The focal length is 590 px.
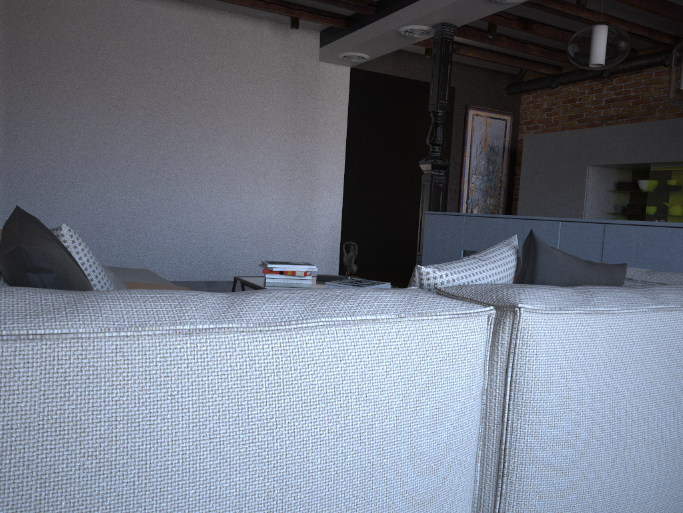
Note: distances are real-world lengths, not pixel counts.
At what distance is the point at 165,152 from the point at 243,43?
1.39 meters

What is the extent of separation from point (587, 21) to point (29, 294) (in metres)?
5.61

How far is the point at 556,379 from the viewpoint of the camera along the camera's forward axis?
116cm

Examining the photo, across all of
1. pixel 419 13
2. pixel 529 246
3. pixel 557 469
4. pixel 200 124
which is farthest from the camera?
pixel 200 124

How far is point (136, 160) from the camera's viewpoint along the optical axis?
18.6 feet

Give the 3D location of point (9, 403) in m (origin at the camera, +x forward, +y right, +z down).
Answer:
(0.71, -0.40, 0.17)

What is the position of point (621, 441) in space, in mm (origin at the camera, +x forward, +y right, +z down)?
(1230, 583, 377)

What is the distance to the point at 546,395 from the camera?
114 centimetres

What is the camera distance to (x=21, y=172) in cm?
523

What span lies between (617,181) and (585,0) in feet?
7.71

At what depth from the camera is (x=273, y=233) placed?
6.42 metres

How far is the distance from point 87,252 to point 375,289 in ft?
2.93

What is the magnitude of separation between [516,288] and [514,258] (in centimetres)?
41

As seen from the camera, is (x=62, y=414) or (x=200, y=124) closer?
(x=62, y=414)

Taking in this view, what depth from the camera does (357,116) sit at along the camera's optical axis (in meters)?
9.54

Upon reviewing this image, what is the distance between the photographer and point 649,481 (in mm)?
1280

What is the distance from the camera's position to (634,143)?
18.6 ft

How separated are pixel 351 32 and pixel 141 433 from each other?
5630 mm

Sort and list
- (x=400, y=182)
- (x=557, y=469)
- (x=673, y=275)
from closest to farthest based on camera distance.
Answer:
(x=557, y=469) < (x=673, y=275) < (x=400, y=182)

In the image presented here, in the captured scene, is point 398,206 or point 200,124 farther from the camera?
point 398,206

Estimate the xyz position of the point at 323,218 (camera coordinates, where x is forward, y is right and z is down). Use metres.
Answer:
(6.70, -0.20, -0.47)

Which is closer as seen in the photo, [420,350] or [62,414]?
[62,414]

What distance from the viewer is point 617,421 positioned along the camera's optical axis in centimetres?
123
